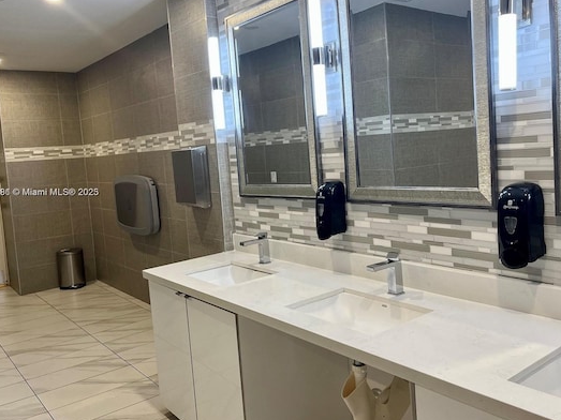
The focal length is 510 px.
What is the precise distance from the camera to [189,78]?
10.2 ft

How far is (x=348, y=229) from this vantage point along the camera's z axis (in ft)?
7.48

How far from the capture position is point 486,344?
1394 mm

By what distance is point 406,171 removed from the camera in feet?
6.47

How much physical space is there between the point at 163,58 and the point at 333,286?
8.80 ft

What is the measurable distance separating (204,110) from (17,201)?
3483 millimetres

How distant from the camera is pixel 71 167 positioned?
5.84 metres

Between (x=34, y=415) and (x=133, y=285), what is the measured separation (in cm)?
221

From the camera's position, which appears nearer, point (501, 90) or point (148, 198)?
point (501, 90)

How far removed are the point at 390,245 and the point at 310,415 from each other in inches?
34.2

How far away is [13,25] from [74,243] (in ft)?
9.36

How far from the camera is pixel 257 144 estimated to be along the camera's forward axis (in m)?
2.79

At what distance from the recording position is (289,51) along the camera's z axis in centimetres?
250

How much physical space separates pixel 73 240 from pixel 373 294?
4827 mm

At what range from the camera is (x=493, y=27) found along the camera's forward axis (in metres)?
1.59

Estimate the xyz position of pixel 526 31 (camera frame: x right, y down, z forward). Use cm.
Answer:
(75, -54, 149)

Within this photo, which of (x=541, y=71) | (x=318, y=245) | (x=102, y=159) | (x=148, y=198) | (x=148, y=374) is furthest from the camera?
(x=102, y=159)

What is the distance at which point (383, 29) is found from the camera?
199 cm

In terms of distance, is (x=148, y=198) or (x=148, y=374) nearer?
(x=148, y=374)

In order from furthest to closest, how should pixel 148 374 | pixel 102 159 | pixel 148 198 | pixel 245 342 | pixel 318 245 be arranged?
pixel 102 159 → pixel 148 198 → pixel 148 374 → pixel 318 245 → pixel 245 342

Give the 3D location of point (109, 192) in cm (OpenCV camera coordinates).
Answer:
(-178, -19, 540)

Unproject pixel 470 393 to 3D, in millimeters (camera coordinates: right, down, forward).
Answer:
(433, 419, 1154)

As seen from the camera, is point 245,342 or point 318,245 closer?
point 245,342
